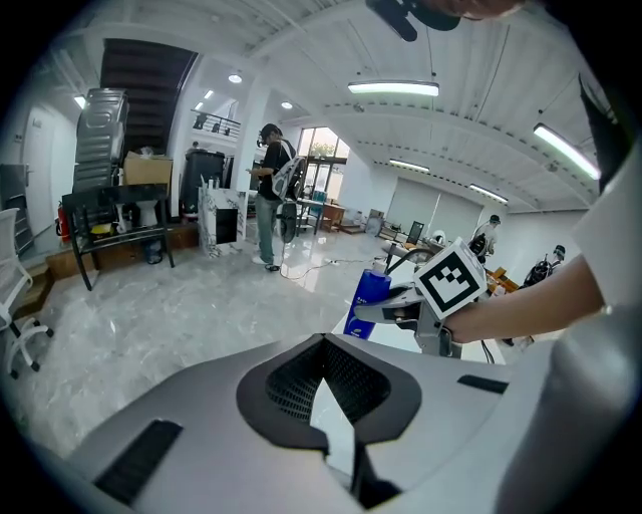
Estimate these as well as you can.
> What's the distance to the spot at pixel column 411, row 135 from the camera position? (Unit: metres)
roughly 2.49 meters
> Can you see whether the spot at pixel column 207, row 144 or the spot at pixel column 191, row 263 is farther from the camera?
the spot at pixel column 207, row 144
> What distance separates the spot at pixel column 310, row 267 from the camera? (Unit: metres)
roughly 1.98 meters
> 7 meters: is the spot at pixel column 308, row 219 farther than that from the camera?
no
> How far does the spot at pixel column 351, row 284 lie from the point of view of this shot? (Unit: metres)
roughly 1.83 meters
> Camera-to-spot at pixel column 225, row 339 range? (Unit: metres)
roughly 0.80 meters
